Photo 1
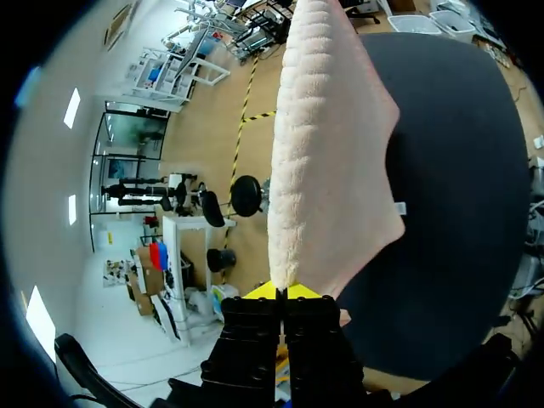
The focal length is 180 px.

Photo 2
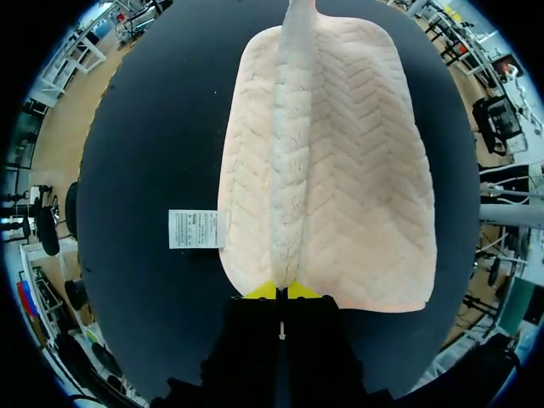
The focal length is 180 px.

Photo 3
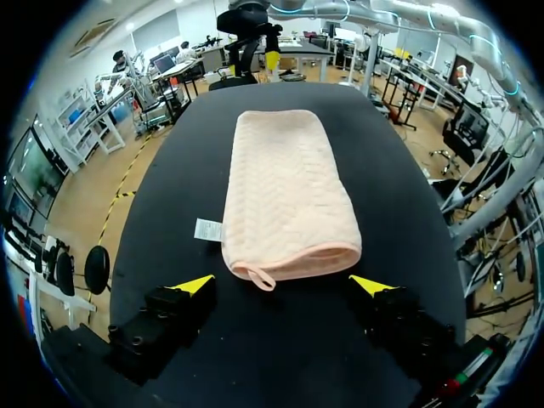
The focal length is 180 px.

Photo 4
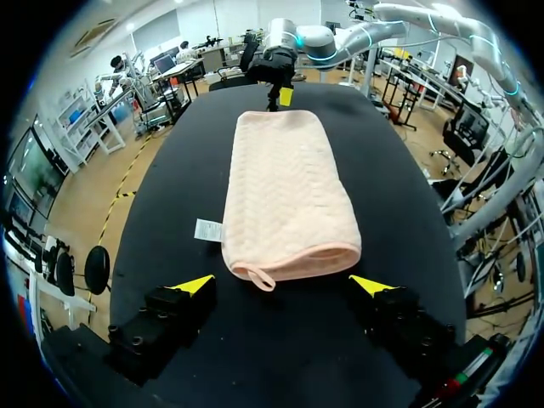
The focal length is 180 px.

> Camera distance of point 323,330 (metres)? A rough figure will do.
0.2 m.
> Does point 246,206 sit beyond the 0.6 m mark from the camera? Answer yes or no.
No.
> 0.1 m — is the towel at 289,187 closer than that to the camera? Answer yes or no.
No.
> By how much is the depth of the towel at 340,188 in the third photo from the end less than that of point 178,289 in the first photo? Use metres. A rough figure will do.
1.2 m.
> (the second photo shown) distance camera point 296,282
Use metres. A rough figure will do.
0.1 m.
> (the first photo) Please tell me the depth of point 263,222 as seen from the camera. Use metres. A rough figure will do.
1.6 m.
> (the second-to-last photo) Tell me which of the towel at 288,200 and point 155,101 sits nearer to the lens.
The towel at 288,200.
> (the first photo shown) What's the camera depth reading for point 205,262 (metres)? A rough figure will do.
2.2 m.
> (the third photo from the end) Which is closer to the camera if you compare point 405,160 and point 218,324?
Point 405,160.
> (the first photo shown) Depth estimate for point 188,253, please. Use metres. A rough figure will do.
2.5 m.
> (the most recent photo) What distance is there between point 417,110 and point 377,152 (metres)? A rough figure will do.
3.1 m.
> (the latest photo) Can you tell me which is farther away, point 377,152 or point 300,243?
Point 377,152.
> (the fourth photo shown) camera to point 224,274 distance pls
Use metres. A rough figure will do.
0.2 m.
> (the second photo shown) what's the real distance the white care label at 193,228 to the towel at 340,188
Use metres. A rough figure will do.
0.1 m.
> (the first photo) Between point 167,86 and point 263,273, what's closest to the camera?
Point 263,273.
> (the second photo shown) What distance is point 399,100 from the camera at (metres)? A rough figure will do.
0.1 m.
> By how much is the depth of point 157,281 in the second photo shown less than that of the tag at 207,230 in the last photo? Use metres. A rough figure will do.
0.1 m.
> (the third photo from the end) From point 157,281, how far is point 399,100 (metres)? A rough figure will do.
0.3 m.
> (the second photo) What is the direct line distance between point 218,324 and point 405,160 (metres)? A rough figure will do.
0.2 m.
